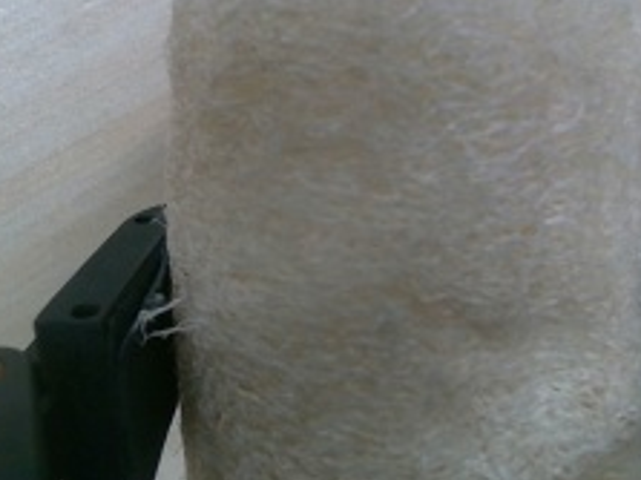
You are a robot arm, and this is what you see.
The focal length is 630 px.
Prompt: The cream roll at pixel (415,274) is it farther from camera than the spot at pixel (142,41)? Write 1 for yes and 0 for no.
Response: 0

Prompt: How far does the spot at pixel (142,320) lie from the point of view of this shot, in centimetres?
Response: It's about 7.6 cm away.

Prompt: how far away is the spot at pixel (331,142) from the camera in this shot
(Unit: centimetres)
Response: Looks like 6.4 cm.

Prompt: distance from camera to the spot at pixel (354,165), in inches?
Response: Roughly 2.5 in.

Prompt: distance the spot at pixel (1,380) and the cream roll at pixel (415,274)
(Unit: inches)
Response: 1.8 in or so.

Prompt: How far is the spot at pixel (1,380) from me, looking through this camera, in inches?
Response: About 2.6 in from the camera.

